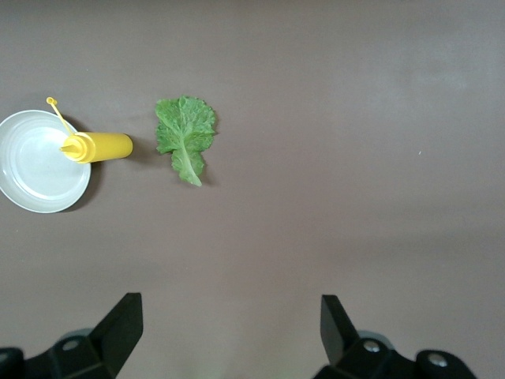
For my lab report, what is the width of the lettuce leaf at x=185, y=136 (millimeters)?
Approx. 105 mm.

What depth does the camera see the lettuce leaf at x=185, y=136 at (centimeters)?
Approx. 56.5 cm.

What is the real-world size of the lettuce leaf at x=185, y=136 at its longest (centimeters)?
Approx. 15.8 cm.

